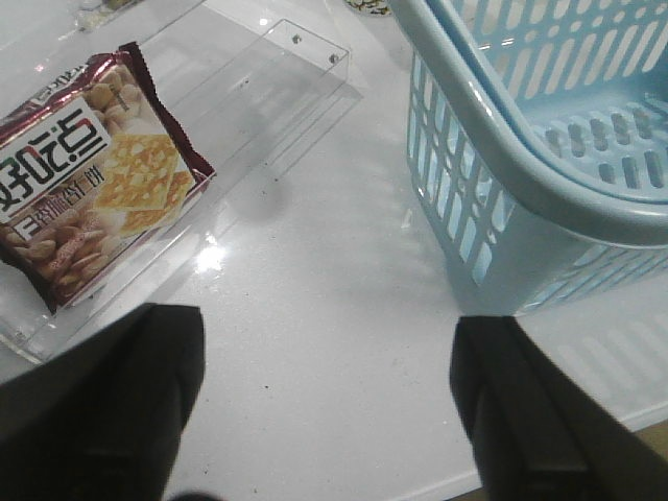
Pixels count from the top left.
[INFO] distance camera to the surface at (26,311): 14.1 inches
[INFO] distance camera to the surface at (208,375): 13.4 inches
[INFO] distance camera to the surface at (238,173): 17.0 inches
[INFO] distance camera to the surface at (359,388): 13.3 inches
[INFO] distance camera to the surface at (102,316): 14.1 inches
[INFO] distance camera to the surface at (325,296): 14.6 inches
